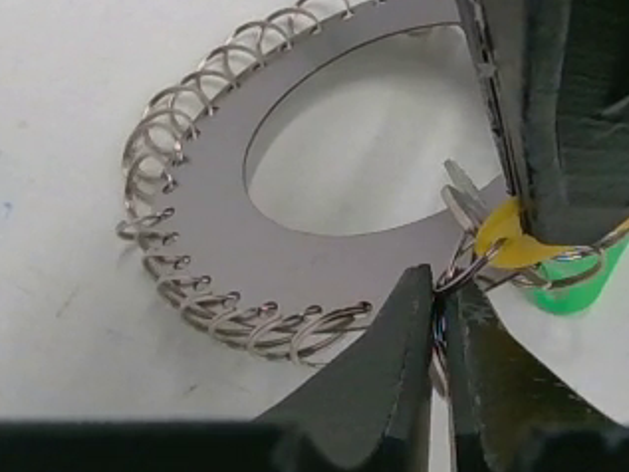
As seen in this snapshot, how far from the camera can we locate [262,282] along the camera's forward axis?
0.722 feet

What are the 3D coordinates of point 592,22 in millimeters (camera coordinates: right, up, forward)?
(24, 19, 66)

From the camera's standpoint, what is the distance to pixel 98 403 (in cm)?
21.8

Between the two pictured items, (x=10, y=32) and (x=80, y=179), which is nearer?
(x=80, y=179)

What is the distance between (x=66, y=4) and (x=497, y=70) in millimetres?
230

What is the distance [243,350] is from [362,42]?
0.108 meters

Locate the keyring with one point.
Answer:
(213,175)

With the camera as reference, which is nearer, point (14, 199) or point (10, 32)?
point (14, 199)

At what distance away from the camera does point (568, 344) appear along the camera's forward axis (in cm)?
21.5

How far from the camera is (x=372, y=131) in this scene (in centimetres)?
24.9

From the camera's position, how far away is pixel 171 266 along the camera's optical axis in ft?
0.754

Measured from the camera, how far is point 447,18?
10.25 inches

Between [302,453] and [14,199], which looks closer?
[302,453]

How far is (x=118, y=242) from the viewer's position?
0.780 ft

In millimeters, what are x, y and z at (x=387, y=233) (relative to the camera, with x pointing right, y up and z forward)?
(21, 1, 230)

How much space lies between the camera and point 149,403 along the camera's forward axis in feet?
0.711

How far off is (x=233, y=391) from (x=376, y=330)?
0.366 ft
